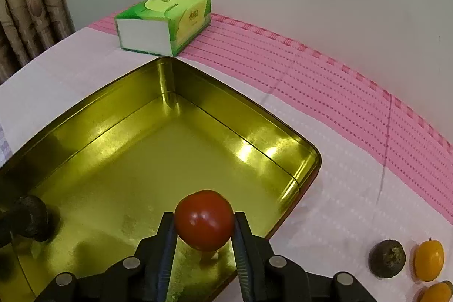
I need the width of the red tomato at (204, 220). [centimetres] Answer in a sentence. The span of the red tomato at (204, 220) from edge to edge is 3.0 cm.
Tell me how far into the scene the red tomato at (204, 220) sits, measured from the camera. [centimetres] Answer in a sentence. The red tomato at (204, 220) is at a depth of 10.5 cm.
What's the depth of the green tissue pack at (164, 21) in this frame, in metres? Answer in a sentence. The green tissue pack at (164, 21) appears at a camera distance of 0.245 m.
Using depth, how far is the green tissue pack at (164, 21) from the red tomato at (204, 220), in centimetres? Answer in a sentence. A string stretched from the green tissue pack at (164, 21) to the red tomato at (204, 220) would measure 25.1 cm.
